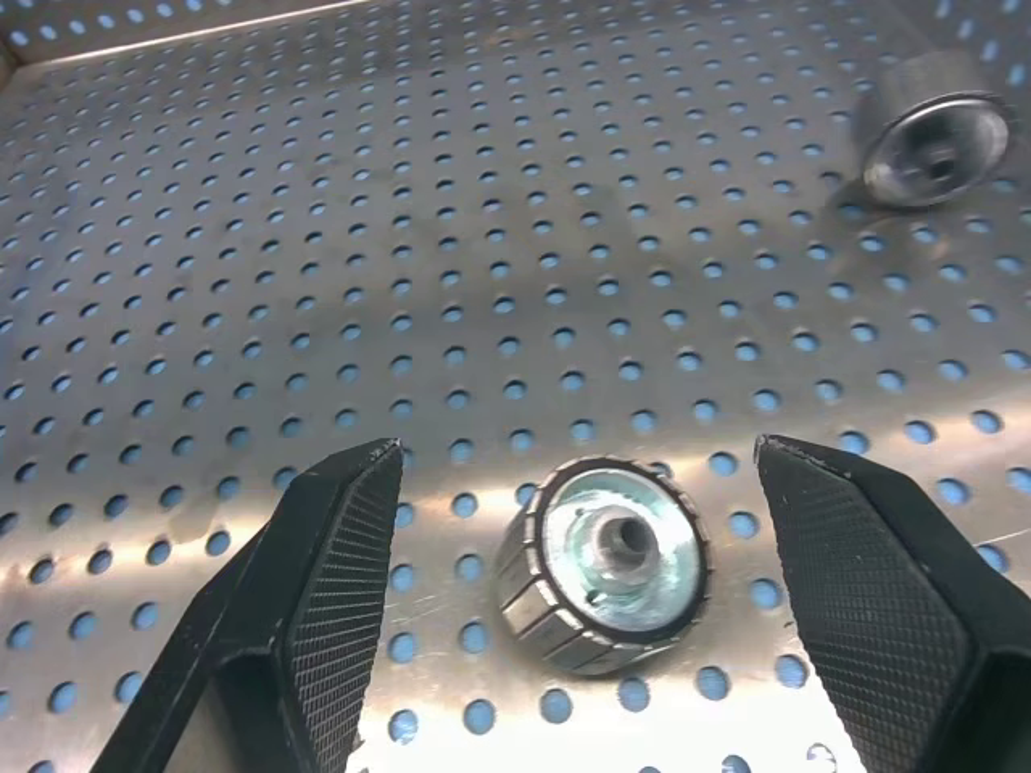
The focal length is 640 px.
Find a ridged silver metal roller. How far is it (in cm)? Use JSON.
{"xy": [603, 556], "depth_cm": 14.9}
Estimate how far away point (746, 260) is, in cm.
21.1
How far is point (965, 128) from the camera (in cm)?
20.5
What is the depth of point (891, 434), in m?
0.172
